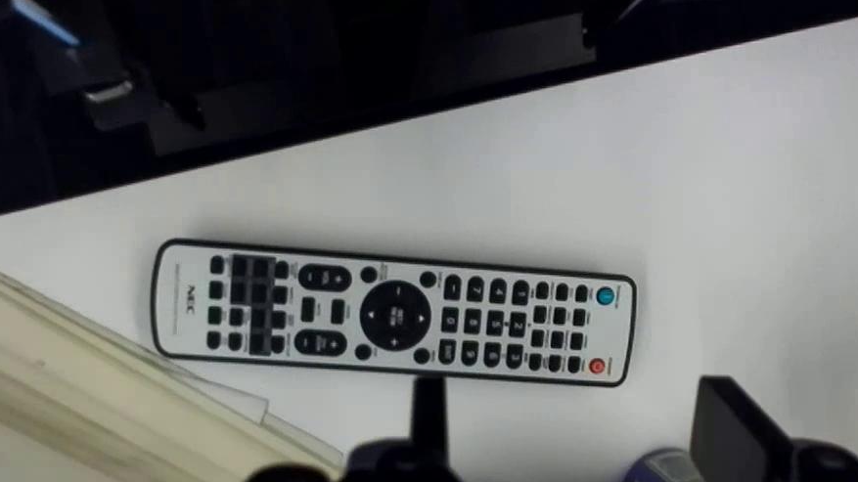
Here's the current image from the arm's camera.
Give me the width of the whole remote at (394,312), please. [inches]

1.9 in

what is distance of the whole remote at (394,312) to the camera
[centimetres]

It's roughly 30.7 cm from the lens.

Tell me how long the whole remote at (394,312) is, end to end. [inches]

About 8.2 in.

